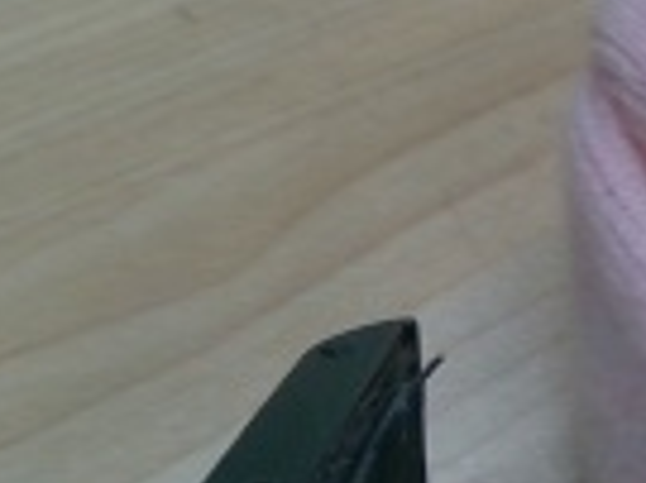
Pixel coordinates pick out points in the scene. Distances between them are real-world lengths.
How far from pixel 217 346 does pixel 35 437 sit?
0.026m

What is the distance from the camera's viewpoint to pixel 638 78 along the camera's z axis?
0.315 ft

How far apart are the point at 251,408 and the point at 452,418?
2.7 cm

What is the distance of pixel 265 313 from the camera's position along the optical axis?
0.503 ft

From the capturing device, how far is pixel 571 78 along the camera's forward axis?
160 millimetres

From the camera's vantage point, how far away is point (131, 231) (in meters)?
0.163

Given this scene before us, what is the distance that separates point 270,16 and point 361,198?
0.036 metres

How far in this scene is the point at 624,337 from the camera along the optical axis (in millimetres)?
91

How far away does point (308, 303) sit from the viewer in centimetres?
15.3

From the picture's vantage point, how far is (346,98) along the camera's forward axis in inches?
6.54

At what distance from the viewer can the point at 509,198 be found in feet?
0.504

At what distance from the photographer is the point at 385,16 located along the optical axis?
0.171 meters

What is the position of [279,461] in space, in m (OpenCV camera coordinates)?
(-0.003, 0.016, 0.077)

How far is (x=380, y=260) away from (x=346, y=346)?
5.7 cm

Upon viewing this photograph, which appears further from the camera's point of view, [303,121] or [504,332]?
[303,121]

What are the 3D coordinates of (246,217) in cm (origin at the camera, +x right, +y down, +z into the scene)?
(-1.0, -0.3, 16.0)

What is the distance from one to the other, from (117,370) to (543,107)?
0.072 meters

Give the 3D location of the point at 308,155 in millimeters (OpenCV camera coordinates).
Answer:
(-1, -13, 163)

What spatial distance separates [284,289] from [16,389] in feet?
0.125

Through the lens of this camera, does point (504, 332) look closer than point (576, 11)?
Yes
